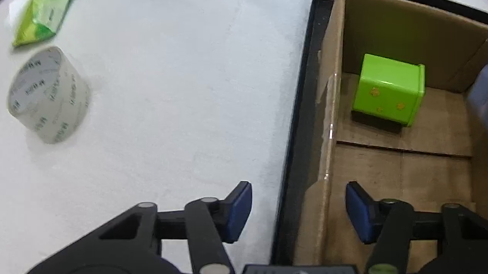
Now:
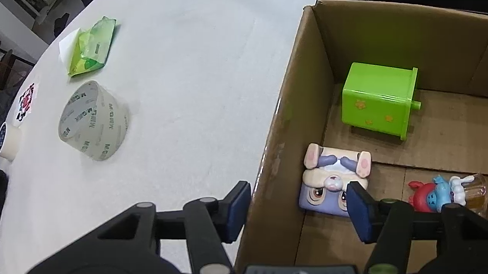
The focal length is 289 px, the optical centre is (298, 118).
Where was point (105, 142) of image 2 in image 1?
[63, 121]
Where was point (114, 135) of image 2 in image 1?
[74, 113]
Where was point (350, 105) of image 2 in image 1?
[365, 92]
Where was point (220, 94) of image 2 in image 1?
[206, 74]
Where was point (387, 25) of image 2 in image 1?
[406, 23]
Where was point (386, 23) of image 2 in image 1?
[405, 21]
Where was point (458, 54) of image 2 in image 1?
[454, 56]
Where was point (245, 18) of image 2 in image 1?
out of view
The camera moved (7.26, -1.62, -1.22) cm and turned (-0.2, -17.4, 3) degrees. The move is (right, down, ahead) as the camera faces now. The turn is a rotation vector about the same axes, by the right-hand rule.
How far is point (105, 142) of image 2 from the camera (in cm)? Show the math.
Match in image 1: (63, 121)
Lens distortion: too large to triangulate
Depth by eye ≈ 27.9 cm
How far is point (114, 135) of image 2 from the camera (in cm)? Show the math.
Match in image 1: (74, 113)
Lens distortion: too large to triangulate
Depth by eye ≈ 28.7 cm
